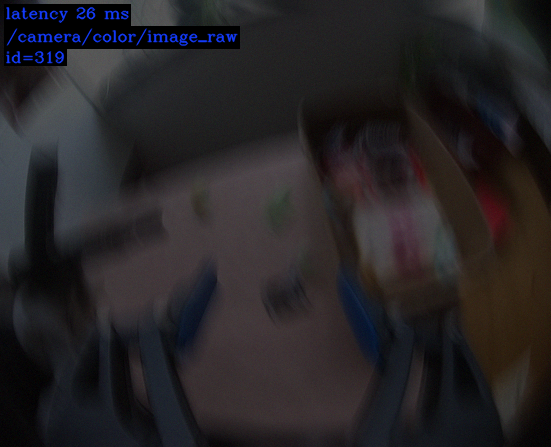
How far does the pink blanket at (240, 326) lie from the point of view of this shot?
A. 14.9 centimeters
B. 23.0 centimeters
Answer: B. 23.0 centimeters
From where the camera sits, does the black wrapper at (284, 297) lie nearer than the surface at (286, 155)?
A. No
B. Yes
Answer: B. Yes
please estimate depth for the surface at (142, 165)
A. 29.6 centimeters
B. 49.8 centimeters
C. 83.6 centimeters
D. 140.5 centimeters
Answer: C. 83.6 centimeters
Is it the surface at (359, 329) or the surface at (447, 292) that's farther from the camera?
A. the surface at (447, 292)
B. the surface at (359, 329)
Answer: A. the surface at (447, 292)
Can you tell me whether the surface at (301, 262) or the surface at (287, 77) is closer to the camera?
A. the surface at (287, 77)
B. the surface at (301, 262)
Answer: B. the surface at (301, 262)
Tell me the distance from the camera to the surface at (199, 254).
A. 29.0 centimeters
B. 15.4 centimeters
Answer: A. 29.0 centimeters
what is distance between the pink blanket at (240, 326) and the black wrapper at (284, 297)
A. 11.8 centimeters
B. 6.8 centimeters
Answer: B. 6.8 centimeters
